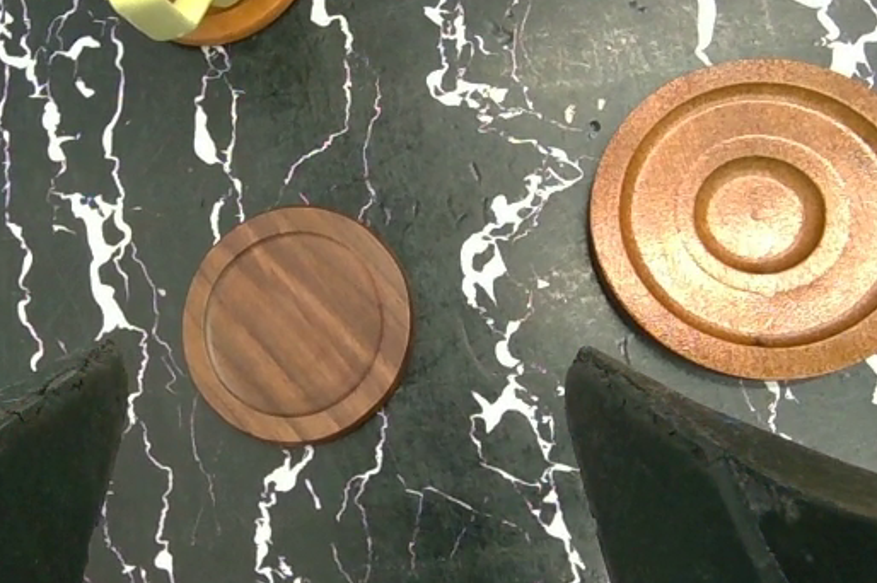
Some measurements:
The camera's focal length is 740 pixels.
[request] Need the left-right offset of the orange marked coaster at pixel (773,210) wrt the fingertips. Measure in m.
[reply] right: 0.143 meters
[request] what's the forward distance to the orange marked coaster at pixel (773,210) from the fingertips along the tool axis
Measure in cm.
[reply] 9.0 centimeters
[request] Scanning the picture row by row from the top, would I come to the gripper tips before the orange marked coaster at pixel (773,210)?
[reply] no
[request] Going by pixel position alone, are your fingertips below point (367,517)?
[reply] no
